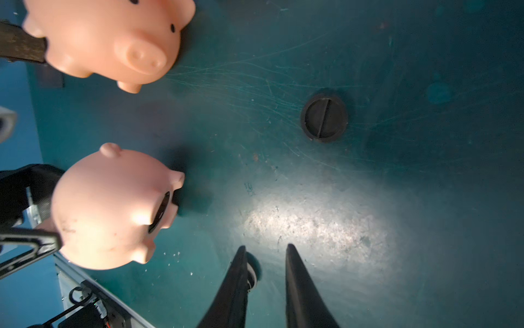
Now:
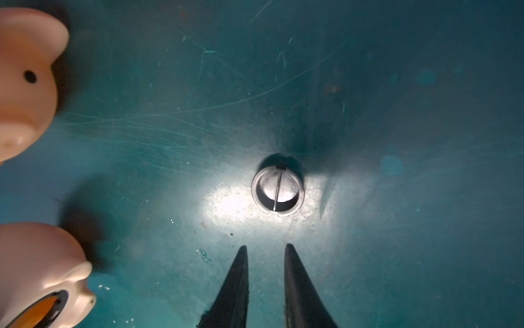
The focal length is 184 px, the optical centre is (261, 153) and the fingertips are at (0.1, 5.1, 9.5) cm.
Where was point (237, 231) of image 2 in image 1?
[282, 164]
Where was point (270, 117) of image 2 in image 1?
[324, 56]
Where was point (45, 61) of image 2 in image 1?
[180, 25]
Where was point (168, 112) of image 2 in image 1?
[246, 59]
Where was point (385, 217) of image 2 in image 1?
[431, 150]
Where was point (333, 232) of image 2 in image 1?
[373, 165]
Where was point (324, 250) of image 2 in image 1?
[364, 186]
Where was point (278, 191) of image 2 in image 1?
[323, 120]
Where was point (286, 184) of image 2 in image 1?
[331, 114]
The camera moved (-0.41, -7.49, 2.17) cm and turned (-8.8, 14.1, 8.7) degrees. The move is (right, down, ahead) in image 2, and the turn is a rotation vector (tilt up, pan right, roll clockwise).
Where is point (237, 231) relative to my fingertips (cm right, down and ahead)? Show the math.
In image 1: (282, 164)
Lens distortion: small
With the camera's turn undone = (282, 164) rotated by (8.8, -14.1, -8.7) degrees = (236, 136)
Shift in y = 136 − 231 = -95 px
Pixels from centre = 136 − 153 = -17 px
Depth = (focal length × move down − pixels from centre × move ahead) / shift = (184 × (-7.49) − (-17) × 2.17) / (-95) = (-1378.16 − (-36.89)) / (-95) = -1341.27 / (-95) = 14.1 cm
Right of the camera ≈ -1.9 cm
Down from the camera ≈ 5.6 cm
From the fingertips = (right, down, depth) − fingertips = (-1.9, 5.6, 14.1) − (0.1, 5.1, 9.5) = (-2.0, 0.5, 4.6) cm
Between the fingers? no
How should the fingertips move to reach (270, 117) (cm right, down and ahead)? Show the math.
In image 1: (324, 56)
Lens distortion: small
With the camera's turn undone = (324, 56) rotated by (8.8, -14.1, -8.7) degrees = (262, 16)
Shift in y = 16 − 117 = -101 px
Pixels from centre = 16 − 153 = -137 px
Depth = (focal length × move down − pixels from centre × move ahead) / shift = (184 × (-7.49) − (-137) × 2.17) / (-101) = (-1378.16 − (-297.29)) / (-101) = -1080.87 / (-101) = 10.7 cm
Right of the camera ≈ 0.5 cm
Down from the camera ≈ -1.9 cm
From the fingertips = (right, down, depth) − fingertips = (0.5, -1.9, 10.7) − (0.1, 5.1, 9.5) = (0.4, -7.0, 1.2) cm
Between the fingers? no
